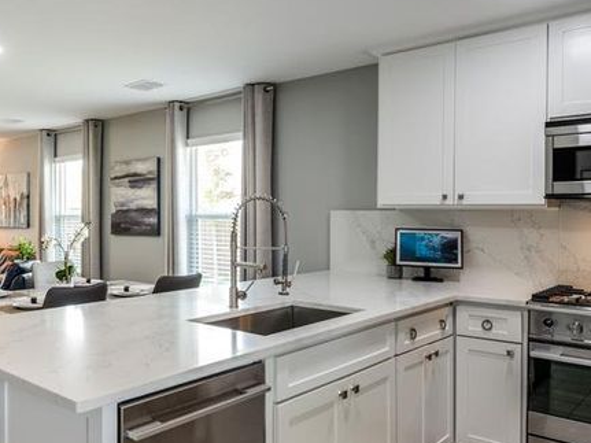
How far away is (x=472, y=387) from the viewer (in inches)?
126

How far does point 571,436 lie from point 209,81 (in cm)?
341

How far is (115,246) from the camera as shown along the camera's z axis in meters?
5.92

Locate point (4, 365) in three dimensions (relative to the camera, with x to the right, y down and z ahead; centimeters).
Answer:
(-84, 42, 146)

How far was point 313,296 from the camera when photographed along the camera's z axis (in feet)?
9.73

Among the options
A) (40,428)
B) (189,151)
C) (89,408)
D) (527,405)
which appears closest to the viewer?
(89,408)

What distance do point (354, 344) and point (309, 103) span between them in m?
2.60

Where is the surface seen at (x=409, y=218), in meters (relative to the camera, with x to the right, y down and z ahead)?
(0.75, -0.01, 4.00)

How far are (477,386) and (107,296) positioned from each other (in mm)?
2706

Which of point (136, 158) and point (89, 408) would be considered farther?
point (136, 158)

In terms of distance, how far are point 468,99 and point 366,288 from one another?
1258mm

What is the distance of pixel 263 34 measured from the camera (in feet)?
11.3

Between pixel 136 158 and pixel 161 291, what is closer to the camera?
pixel 161 291

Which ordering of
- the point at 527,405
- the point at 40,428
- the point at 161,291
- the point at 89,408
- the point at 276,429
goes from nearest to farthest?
the point at 89,408 < the point at 40,428 < the point at 276,429 < the point at 527,405 < the point at 161,291

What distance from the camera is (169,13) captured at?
299cm

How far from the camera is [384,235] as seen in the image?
4.06 meters

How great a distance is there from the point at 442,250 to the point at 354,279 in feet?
1.91

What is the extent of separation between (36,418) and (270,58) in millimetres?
3040

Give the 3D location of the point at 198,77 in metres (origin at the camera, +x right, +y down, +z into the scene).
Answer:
(-0.80, -1.16, 4.37)

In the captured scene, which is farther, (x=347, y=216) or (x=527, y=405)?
(x=347, y=216)

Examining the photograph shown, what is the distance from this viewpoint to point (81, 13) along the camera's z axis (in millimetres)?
2905

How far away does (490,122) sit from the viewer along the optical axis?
339 centimetres

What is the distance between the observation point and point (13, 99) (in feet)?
16.1
